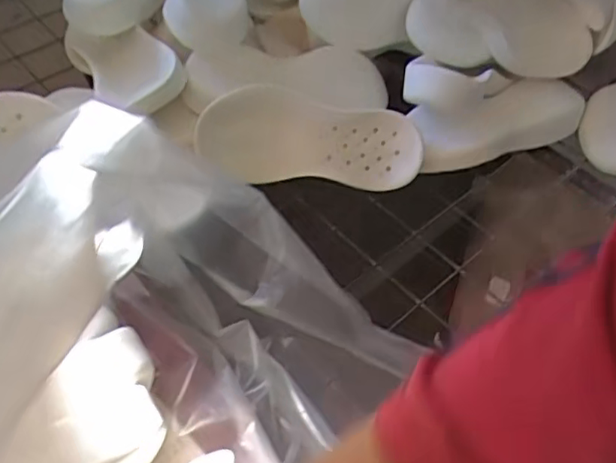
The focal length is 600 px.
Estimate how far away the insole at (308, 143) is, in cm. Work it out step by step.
Edge pixels: (195, 130), (422, 143)
True span ≈ 27.3 cm
Apparent span = sqrt((422 - 195)^2 + (143 - 130)^2) = 227 px
Depth = focal length * true span / apparent span = 600 * 27.3 / 227 = 72.2 cm
